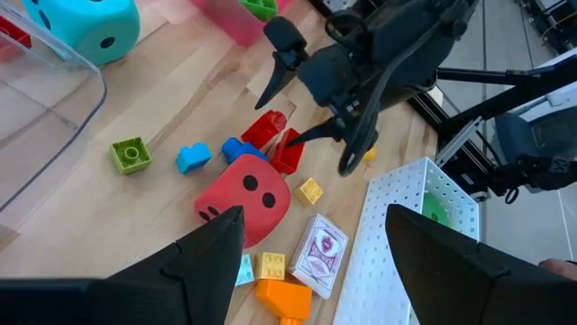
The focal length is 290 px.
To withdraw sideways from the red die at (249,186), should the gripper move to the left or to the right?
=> Right.
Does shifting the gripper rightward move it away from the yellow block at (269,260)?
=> Yes.
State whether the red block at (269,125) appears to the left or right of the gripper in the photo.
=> Left.
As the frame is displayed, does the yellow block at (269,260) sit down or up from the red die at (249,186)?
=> Down.
